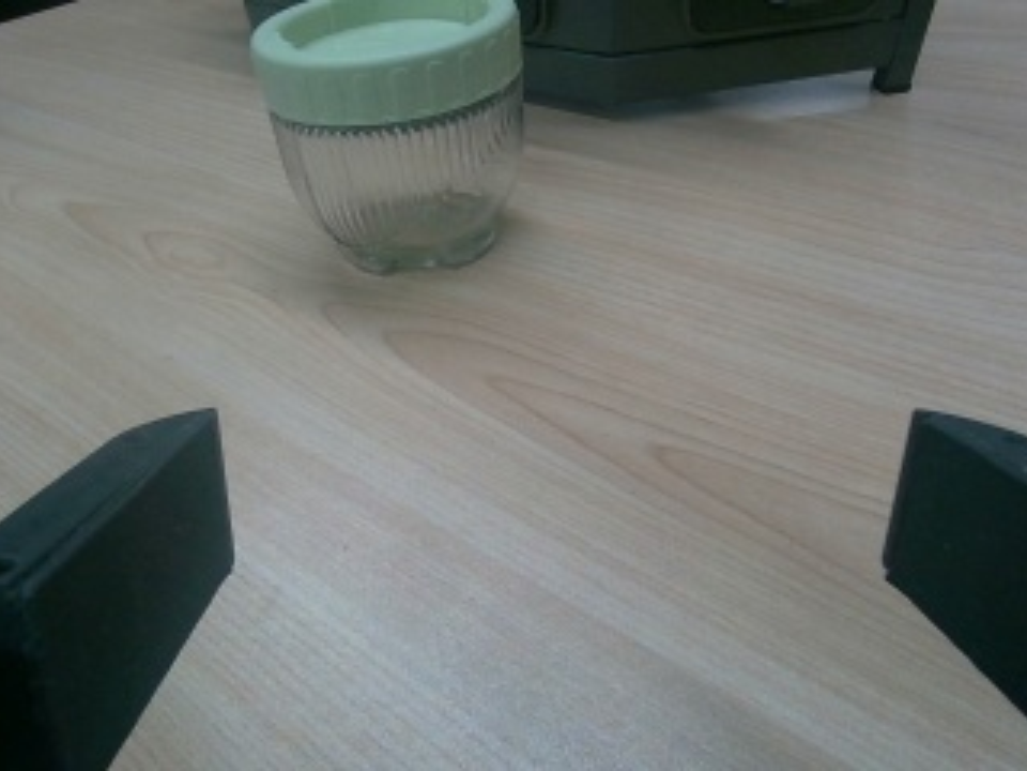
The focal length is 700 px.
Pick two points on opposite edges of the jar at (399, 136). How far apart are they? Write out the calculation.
Actual size ≈ 7.4 cm
Edges: (274, 136), (521, 136)
Apparent size = 521 − 274 = 247 px
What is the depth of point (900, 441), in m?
0.166
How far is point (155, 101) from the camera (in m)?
0.382
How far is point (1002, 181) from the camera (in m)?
0.249
